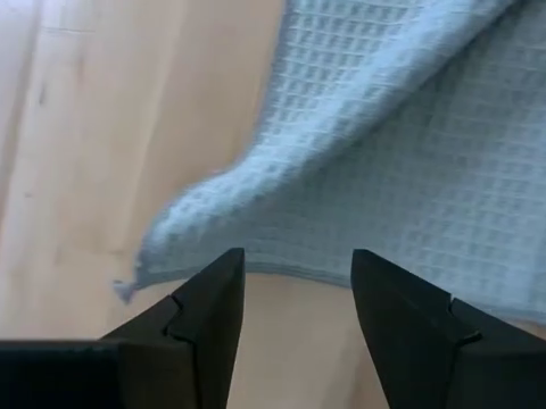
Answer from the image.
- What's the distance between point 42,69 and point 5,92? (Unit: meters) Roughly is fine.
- approximately 0.03 m
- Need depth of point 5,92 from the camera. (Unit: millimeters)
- approximately 227 mm
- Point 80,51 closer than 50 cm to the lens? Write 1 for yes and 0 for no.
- 1
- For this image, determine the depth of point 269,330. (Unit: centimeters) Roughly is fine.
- approximately 20 cm
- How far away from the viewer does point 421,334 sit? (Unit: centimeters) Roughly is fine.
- approximately 7 cm
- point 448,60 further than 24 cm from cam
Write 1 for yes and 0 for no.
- 0
